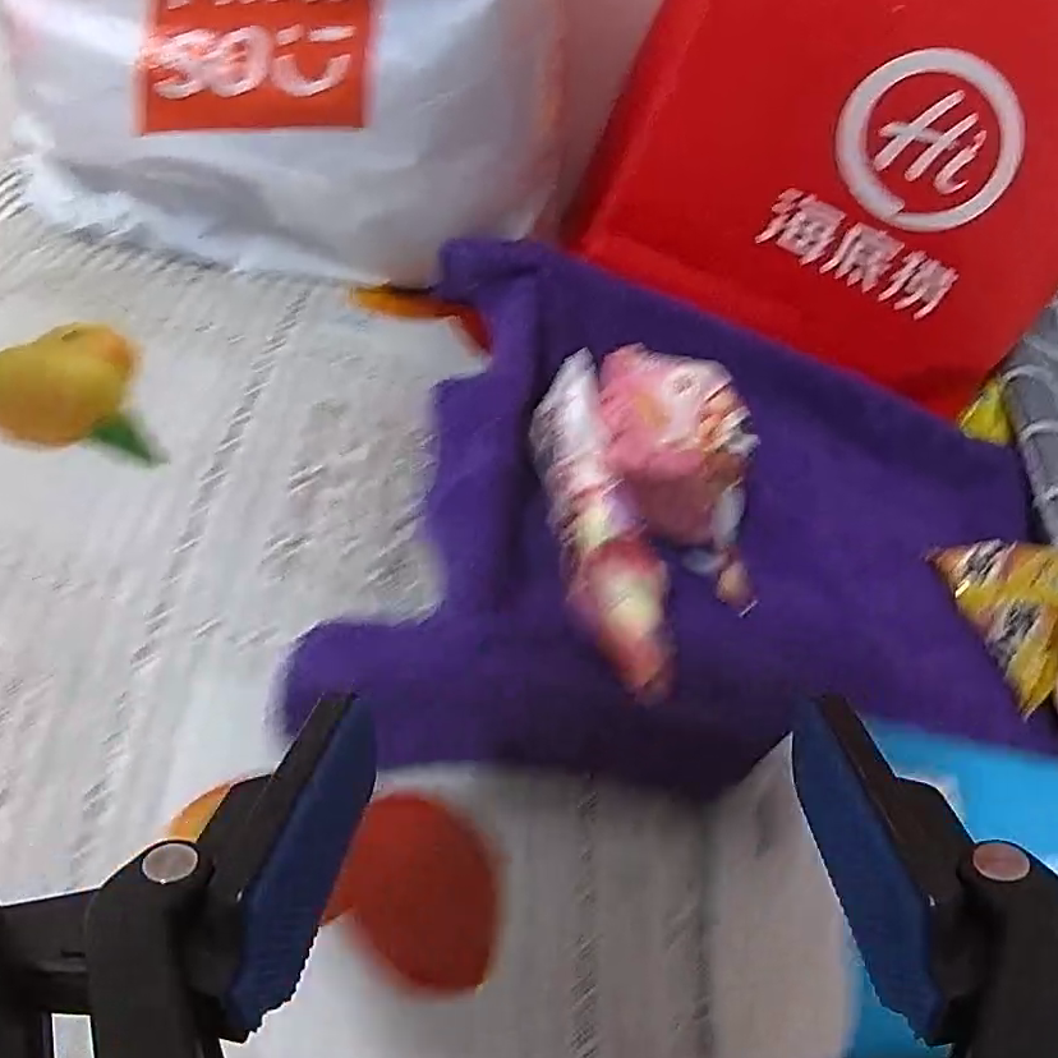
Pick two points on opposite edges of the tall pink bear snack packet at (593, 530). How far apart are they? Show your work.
Real size: about 2.5 cm
Edges: (558, 539), (640, 520)
Size in pixels = sqrt((640 - 558)^2 + (539 - 520)^2) = 84 px
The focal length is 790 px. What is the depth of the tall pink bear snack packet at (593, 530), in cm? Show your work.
Distance from the camera = focal length * real size / size in pixels = 790 * 2.5 / 84 = 23.5 cm
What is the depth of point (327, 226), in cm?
28.4
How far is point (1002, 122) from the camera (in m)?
0.272
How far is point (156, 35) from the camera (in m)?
0.215
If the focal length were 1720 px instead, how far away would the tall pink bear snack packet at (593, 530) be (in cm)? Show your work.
Distance from the camera = focal length * real size / size in pixels = 1720 * 2.5 / 84 = 51.2 cm
